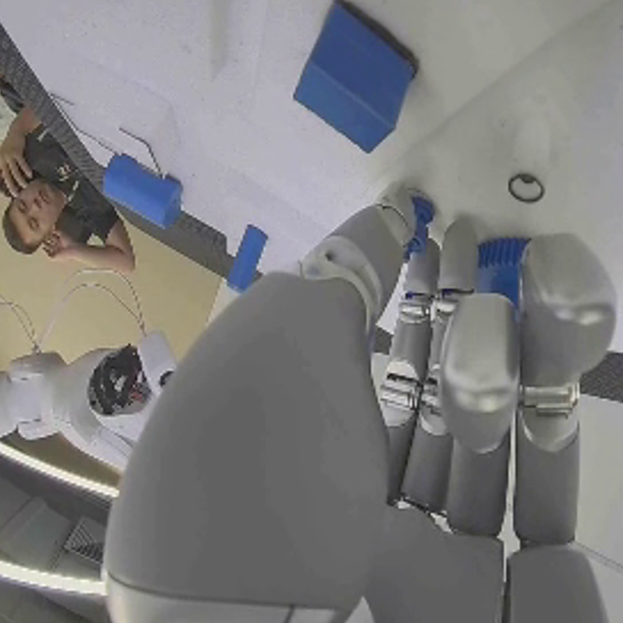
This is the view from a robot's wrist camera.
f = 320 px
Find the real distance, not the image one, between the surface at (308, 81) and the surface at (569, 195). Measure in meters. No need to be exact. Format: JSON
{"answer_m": 0.08}

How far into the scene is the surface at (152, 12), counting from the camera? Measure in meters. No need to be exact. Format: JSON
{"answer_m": 0.08}

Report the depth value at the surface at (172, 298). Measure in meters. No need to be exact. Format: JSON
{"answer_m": 1.90}

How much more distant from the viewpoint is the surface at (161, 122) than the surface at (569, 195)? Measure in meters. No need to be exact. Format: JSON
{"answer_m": 0.06}

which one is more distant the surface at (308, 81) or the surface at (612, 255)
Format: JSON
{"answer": "surface at (612, 255)"}

